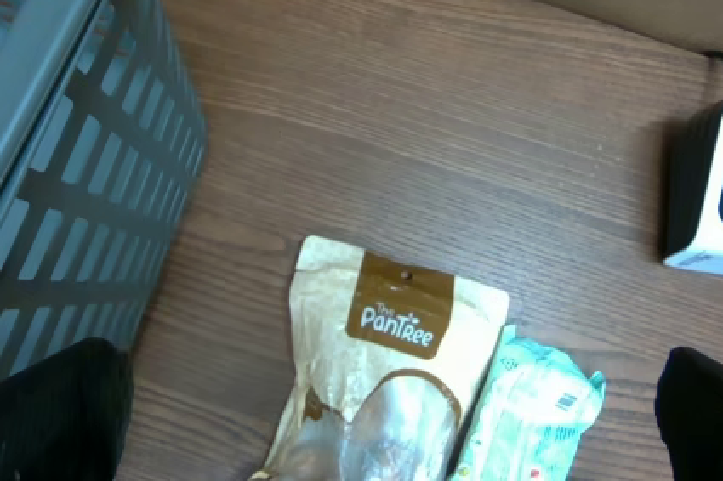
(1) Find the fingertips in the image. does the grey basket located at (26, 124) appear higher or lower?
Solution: Higher.
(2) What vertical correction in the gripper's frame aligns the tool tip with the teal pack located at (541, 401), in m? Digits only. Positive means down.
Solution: 0.23
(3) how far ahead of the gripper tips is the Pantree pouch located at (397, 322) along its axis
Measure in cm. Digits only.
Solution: 22
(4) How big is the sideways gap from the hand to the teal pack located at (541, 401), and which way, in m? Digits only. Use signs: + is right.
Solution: 0.10
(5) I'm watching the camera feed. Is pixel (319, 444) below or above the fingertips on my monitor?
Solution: Below.
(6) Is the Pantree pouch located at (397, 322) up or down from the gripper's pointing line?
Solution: down
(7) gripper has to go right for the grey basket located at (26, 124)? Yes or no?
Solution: No.
